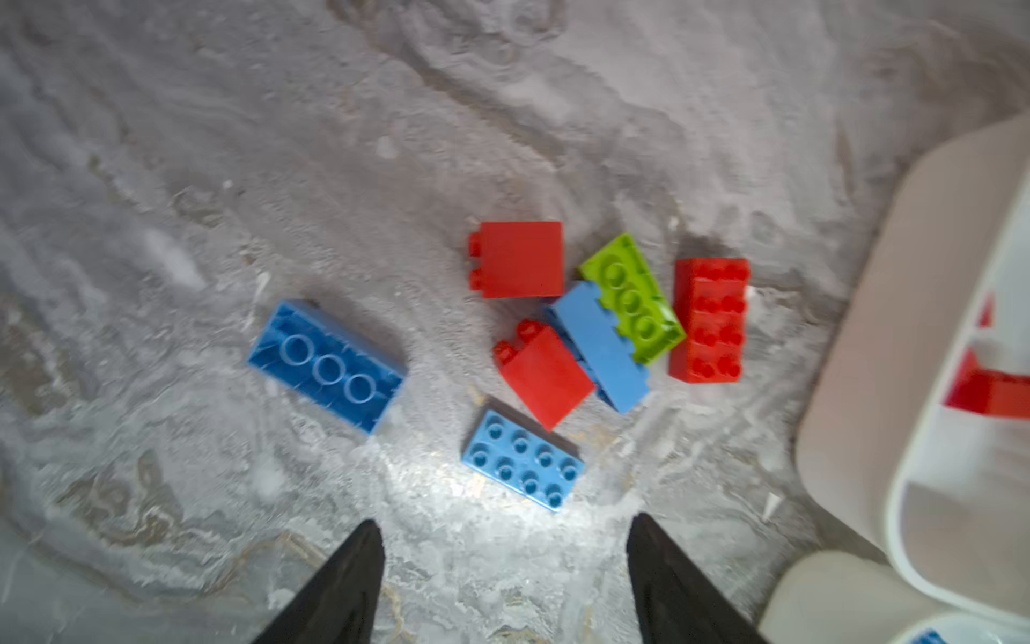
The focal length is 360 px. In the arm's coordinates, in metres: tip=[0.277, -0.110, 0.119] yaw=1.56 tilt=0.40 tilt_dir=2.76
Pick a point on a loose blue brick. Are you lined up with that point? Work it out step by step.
Loose blue brick: pixel (522, 467)
Going straight down, the gripper lands at: (470, 412)
Gap right in the image ≈ 0.027 m
Gap up in the image ≈ -0.027 m
Image right, in the arm's axes = (cos(yaw), sin(yaw)) = (cos(1.56), sin(1.56)) = (0.011, 1.000)
Image up, in the arm's axes = (-sin(yaw), cos(yaw)) = (-1.000, 0.011)
Move = gap right × image right + gap up × image up = 0.027 × (0.011, 1.000) + (-0.027) × (-1.000, 0.011) = (0.027, 0.027) m
Target = tip + move = (0.277, -0.110) + (0.027, 0.027) = (0.304, -0.083) m
Length of the move = √(0.027² + 0.027²) = 0.038 m
Lined up (within 0.02 m)? 0.038 ≥ 0.02, so no
